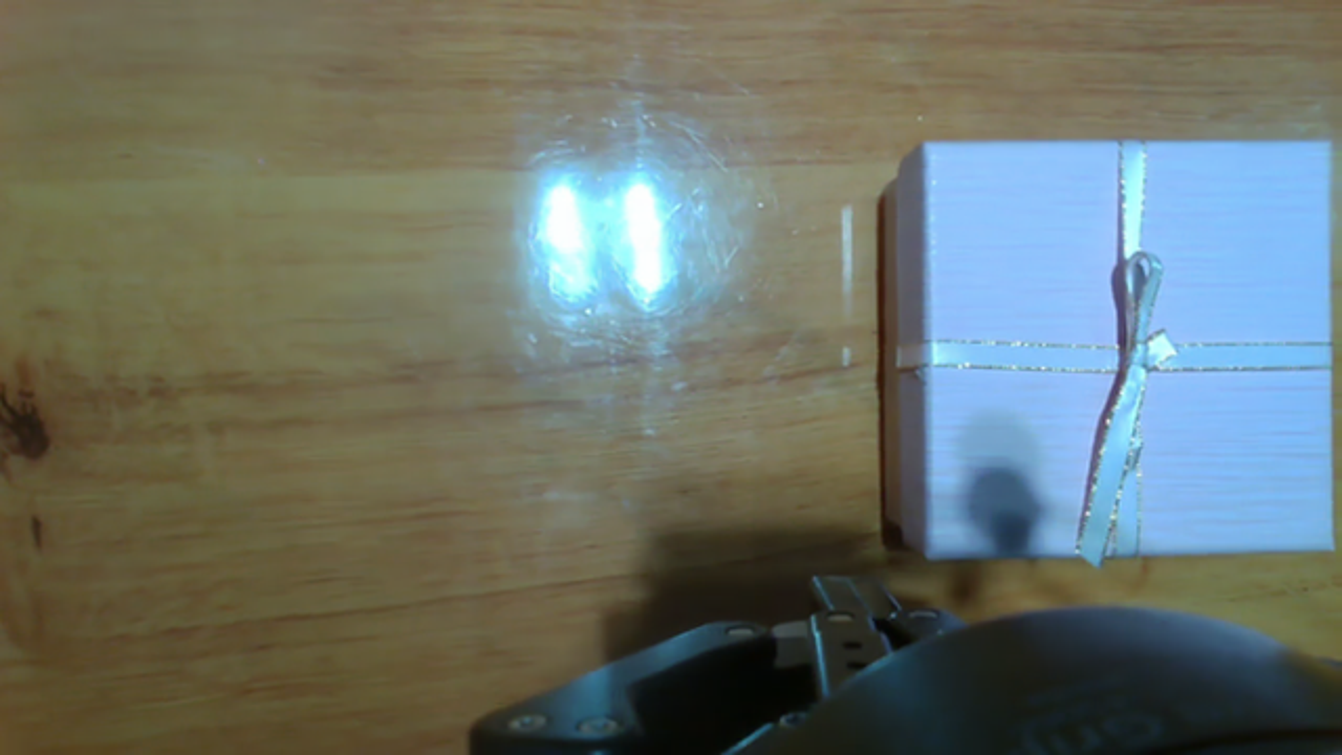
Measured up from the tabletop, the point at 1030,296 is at 7.6 centimeters.
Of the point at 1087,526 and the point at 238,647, the point at 1087,526 is higher.
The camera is 41.2 centimeters above the tabletop.
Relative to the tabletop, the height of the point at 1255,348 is 7.9 centimeters.
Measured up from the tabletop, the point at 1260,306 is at 7.9 centimeters.
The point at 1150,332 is 7.9 centimeters above the tabletop.
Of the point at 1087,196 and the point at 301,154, the point at 301,154 is lower.
